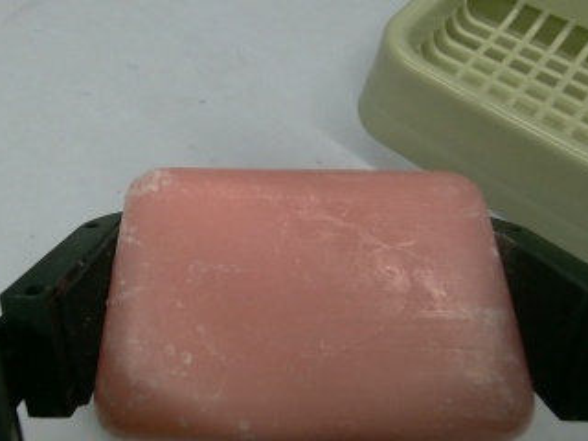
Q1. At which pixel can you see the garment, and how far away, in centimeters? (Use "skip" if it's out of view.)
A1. skip

Q2. is the camera less than 13 centimeters away from point 280,225
Yes or no?
A2. yes

Q3. Is the pale green soap dish at 520,120 more than 25 centimeters from where the picture was taken? Yes or no? (Use "skip" if it's out of view.)
A3. no

Q4. I'd like the distance from the camera to point 263,304.
A4. The depth is 7 centimeters.

